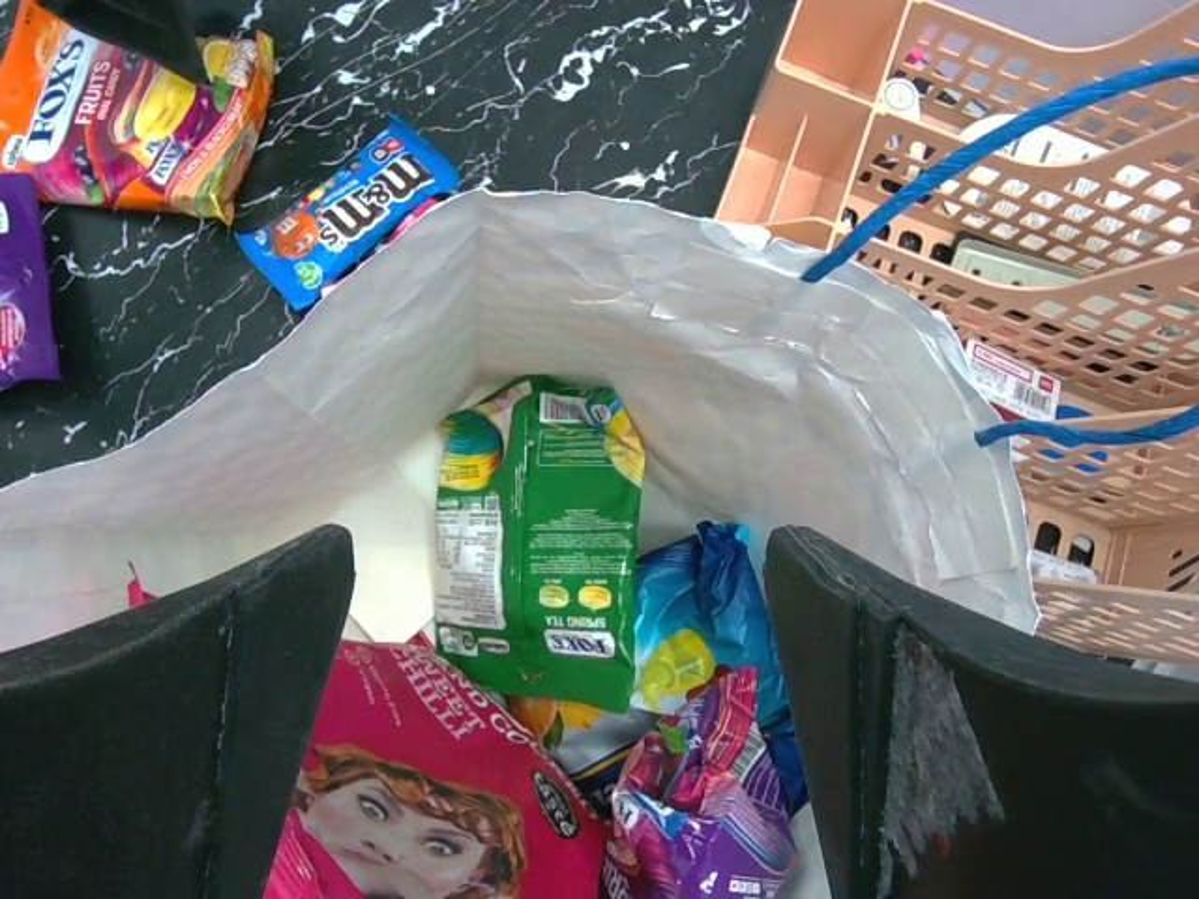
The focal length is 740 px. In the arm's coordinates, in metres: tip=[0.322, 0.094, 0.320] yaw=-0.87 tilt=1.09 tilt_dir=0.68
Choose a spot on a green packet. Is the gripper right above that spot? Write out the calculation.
Green packet: at (540, 544)
Where the gripper would land: (548, 583)
Error right in the picture ~ -0.004 m
Error up in the picture ~ 0.020 m
Picture right, in the arm's axes = (cos(yaw), sin(yaw)) = (cos(-0.87), sin(-0.87)) = (0.645, -0.764)
Picture up, in the arm's axes = (-sin(yaw), cos(yaw)) = (0.764, 0.645)
Move = error right * picture right + error up * picture up = -0.004 * (0.645, -0.764) + 0.020 * (0.764, 0.645) = (0.013, 0.016) m
Target = tip + move = (0.322, 0.094) + (0.013, 0.016) = (0.335, 0.110) m
Length of the move = sqrt(0.013**2 + 0.016**2) = 0.021 m
Lined up (within 0.02 m)? 0.021 >= 0.02, so no
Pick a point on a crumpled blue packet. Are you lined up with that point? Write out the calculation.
Crumpled blue packet: at (703, 607)
Where the gripper would land: (548, 583)
Error right in the picture ~ 0.076 m
Error up in the picture ~ -0.012 m
Picture right, in the arm's axes = (cos(yaw), sin(yaw)) = (cos(-0.87), sin(-0.87)) = (0.645, -0.764)
Picture up, in the arm's axes = (-sin(yaw), cos(yaw)) = (0.764, 0.645)
Move = error right * picture right + error up * picture up = 0.076 * (0.645, -0.764) + (-0.012) * (0.764, 0.645) = (0.040, -0.066) m
Target = tip + move = (0.322, 0.094) + (0.040, -0.066) = (0.362, 0.028) m
Length of the move = sqrt(0.040**2 + (-0.066)**2) = 0.077 m
Lined up (within 0.02 m)? 0.077 >= 0.02, so no
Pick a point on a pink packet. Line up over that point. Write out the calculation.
Pink packet: at (433, 789)
Where the gripper would land: (548, 583)
Error right in the picture ~ -0.043 m
Error up in the picture ~ -0.080 m
Picture right, in the arm's axes = (cos(yaw), sin(yaw)) = (cos(-0.87), sin(-0.87)) = (0.645, -0.764)
Picture up, in the arm's axes = (-sin(yaw), cos(yaw)) = (0.764, 0.645)
Move = error right * picture right + error up * picture up = -0.043 * (0.645, -0.764) + (-0.080) * (0.764, 0.645) = (-0.089, -0.019) m
Target = tip + move = (0.322, 0.094) + (-0.089, -0.019) = (0.233, 0.075) m
Length of the move = sqrt((-0.089)**2 + (-0.019)**2) = 0.091 m
Lined up to begin with (within 0.02 m)? 0.091 >= 0.02, so no
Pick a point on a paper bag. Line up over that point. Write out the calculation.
Paper bag: at (619, 302)
Where the gripper would land: (548, 583)
Error right in the picture ~ 0.020 m
Error up in the picture ~ 0.086 m
Picture right, in the arm's axes = (cos(yaw), sin(yaw)) = (cos(-0.87), sin(-0.87)) = (0.645, -0.764)
Picture up, in the arm's axes = (-sin(yaw), cos(yaw)) = (0.764, 0.645)
Move = error right * picture right + error up * picture up = 0.020 * (0.645, -0.764) + 0.086 * (0.764, 0.645) = (0.079, 0.040) m
Target = tip + move = (0.322, 0.094) + (0.079, 0.040) = (0.401, 0.134) m
Length of the move = sqrt(0.079**2 + 0.040**2) = 0.089 m
Lined up to begin with (within 0.02 m)? 0.089 >= 0.02, so no
